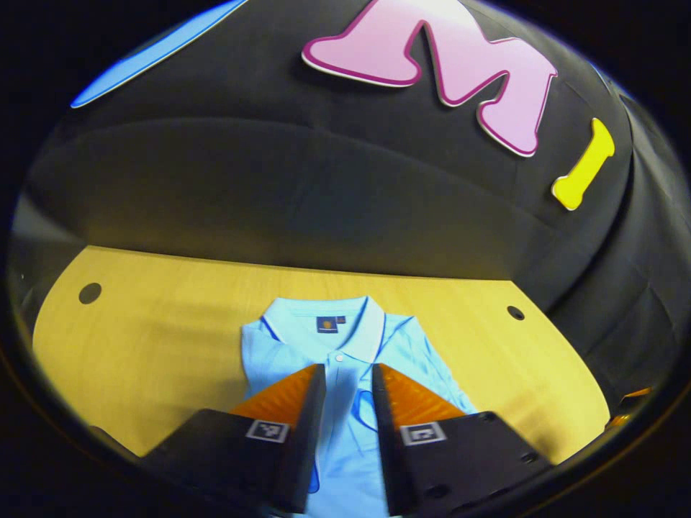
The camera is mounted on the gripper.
Let me check the distance from the shirt at x=344, y=360 to the point at x=414, y=229.
A: 46.4 centimetres
B: 22.6 centimetres
C: 32.4 centimetres
B
Find the distance between the shirt at x=344, y=360 and the camera.
A: 5.9 centimetres
B: 11.9 centimetres
C: 3.0 centimetres
D: 23.8 centimetres
D
I need to know which of the point at x=414, y=229 and the point at x=427, y=175 is farther from the camera.
A: the point at x=414, y=229
B: the point at x=427, y=175
A
What depth does the camera see the point at x=340, y=355 at?
A: 24.4 centimetres
B: 51.0 centimetres
A
Does the gap between the lens and the point at x=448, y=173 exceed 10 centimetres?
A: No
B: Yes
B
Verify: the point at x=485, y=319 has smaller depth from the camera than the point at x=355, y=412.
A: No
B: Yes
A
